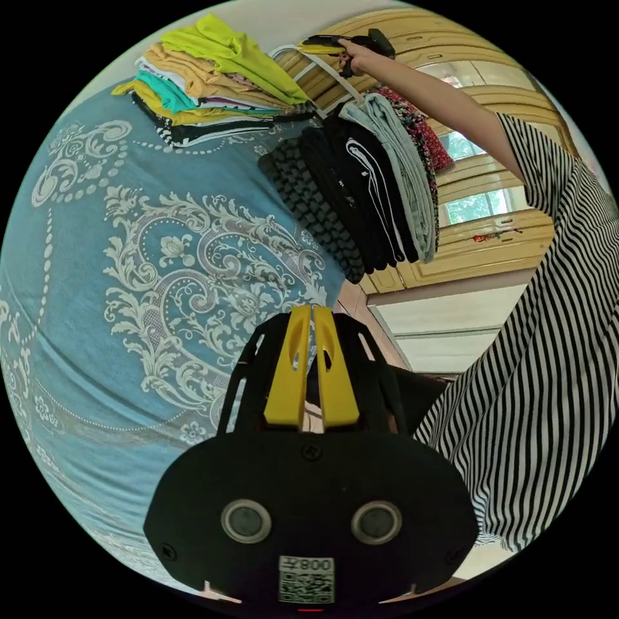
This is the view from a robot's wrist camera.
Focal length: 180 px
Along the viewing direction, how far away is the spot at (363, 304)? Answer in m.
About 2.076 meters.
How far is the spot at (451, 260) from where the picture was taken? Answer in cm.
About 127.6 centimeters.
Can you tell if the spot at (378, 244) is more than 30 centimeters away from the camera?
Yes.
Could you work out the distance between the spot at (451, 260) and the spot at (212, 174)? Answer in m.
About 1.760 meters.
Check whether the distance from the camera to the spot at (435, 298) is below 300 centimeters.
Yes.
